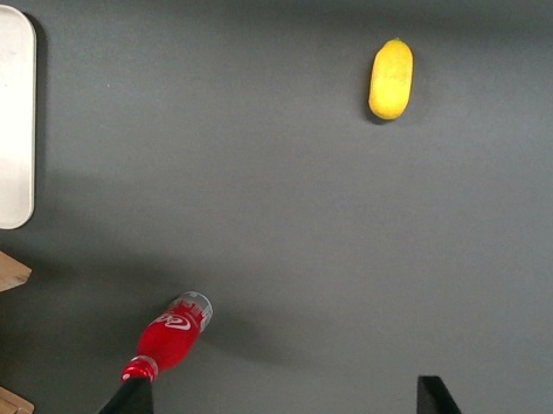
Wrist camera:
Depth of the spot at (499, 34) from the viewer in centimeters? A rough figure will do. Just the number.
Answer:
53
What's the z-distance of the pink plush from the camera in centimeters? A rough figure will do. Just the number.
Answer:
Not found.
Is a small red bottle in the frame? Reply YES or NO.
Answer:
YES.
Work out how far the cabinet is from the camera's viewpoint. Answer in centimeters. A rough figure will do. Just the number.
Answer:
Not in frame.
